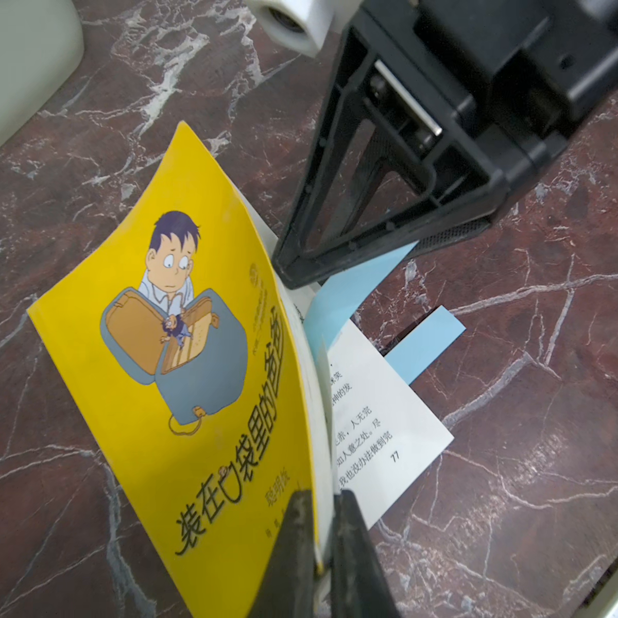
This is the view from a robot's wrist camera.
Query: Does hugging the left side of the frame give more or less clearance from the light blue sticky note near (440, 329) than hugging the right side?
Result: more
Query: Suppose the light blue sticky note was the goal and the gripper had been traveling to the left as the camera sees it. Has it stopped short or overshot?
Result: overshot
